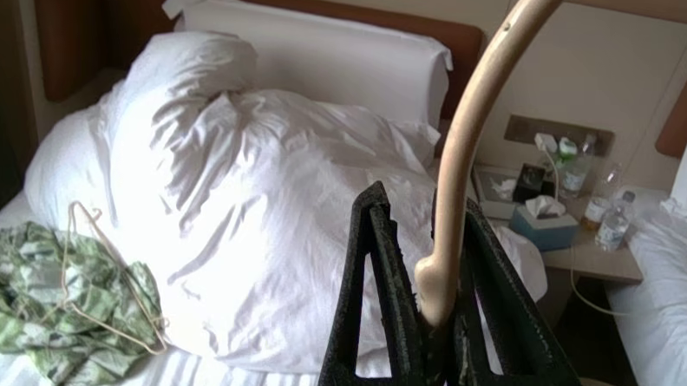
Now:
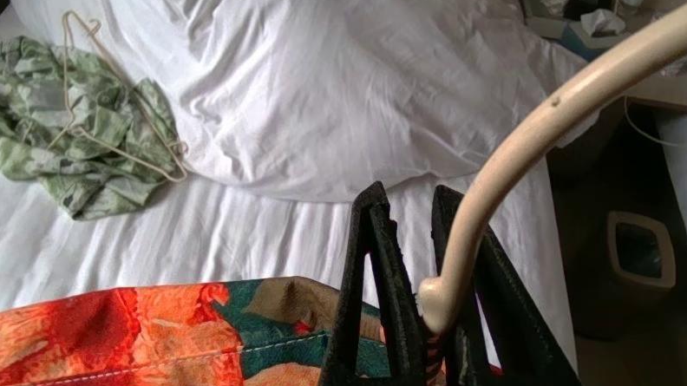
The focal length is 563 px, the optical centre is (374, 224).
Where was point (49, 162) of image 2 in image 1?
[40, 336]
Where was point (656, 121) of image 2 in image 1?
[605, 292]
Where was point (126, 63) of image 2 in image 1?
[120, 248]
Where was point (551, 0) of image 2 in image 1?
[501, 186]
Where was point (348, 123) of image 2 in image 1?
[315, 301]
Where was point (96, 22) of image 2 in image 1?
[98, 211]
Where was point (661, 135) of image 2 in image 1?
[610, 306]
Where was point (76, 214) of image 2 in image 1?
out of view
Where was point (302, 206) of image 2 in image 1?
[272, 377]
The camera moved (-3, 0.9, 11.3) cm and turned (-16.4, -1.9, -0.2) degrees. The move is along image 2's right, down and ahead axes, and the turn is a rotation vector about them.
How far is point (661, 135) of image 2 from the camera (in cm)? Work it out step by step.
Match in image 1: (610, 306)
Lens distortion: small
Corrected for the turn = (610, 306) rotated by (16.4, 1.9, 0.2) degrees = (632, 145)
Shift in x = 632 - 661 = -29 px
Pixels from centre = 632 - 374 = 258 px
Depth = (focal length * move right - pixels from centre * move ahead) / shift = (563 * (-3) - 258 * 11.3) / (-29) = (-1689 - 2915.4) / (-29) = -4604.4 / (-29) = 158.8 cm
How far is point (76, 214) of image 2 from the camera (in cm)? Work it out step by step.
Match in image 1: out of view, so can't triangulate
Estimated depth ≈ 90.3 cm
